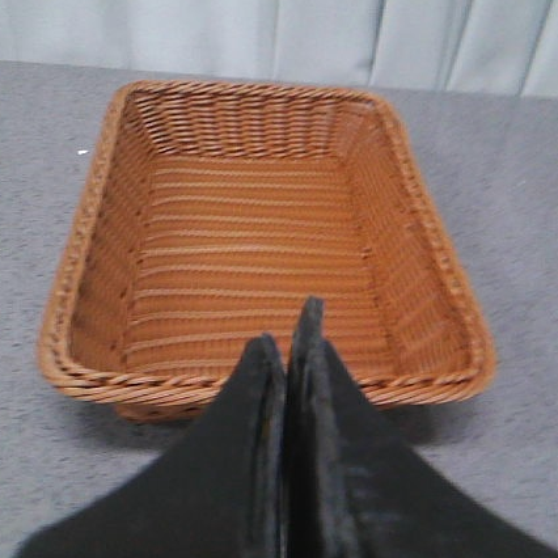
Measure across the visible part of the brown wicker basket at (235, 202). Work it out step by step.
Actual size ≈ 24.3 cm
Edge pixels: (64, 250), (453, 250)
Apparent size = 453 - 64 = 389 px
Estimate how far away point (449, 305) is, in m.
0.385
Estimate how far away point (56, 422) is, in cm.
37.1
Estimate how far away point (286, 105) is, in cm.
57.5
